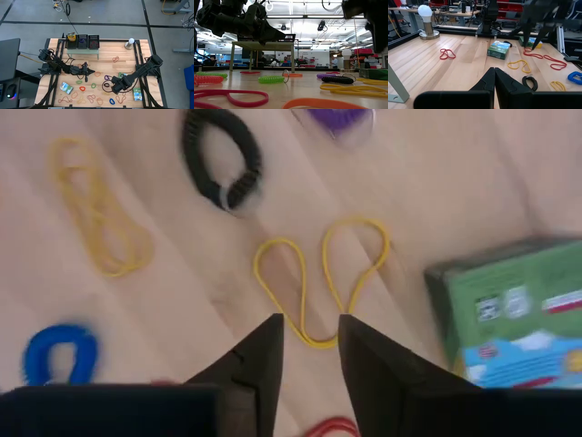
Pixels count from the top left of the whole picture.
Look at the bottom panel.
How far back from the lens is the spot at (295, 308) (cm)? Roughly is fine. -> 17 centimetres
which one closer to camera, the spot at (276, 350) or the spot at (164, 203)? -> The spot at (276, 350)
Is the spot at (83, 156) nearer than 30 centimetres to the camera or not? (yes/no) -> Yes
